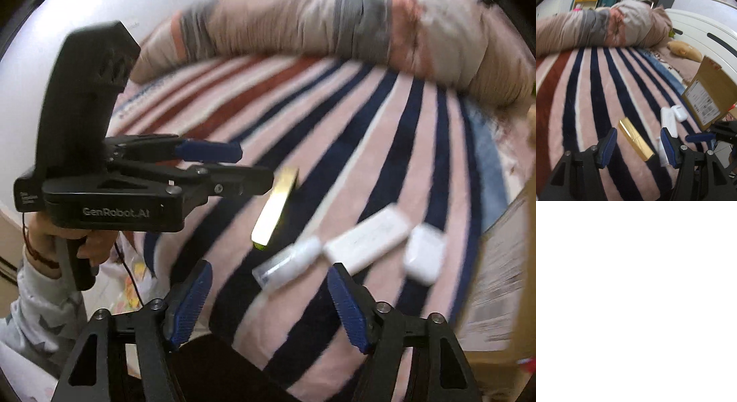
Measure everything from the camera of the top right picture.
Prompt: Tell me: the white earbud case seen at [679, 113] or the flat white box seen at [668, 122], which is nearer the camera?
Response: The flat white box

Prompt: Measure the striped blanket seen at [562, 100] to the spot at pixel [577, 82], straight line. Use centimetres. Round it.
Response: Around 7 centimetres

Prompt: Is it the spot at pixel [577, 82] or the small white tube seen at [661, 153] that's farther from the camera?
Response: The spot at pixel [577, 82]

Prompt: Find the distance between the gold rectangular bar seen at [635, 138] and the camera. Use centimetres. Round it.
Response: Around 16 centimetres

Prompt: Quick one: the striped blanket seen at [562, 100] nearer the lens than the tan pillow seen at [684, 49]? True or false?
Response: True

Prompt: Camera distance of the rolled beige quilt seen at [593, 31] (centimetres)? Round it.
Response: Around 34 centimetres

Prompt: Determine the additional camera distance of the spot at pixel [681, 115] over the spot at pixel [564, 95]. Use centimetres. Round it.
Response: Around 5 centimetres

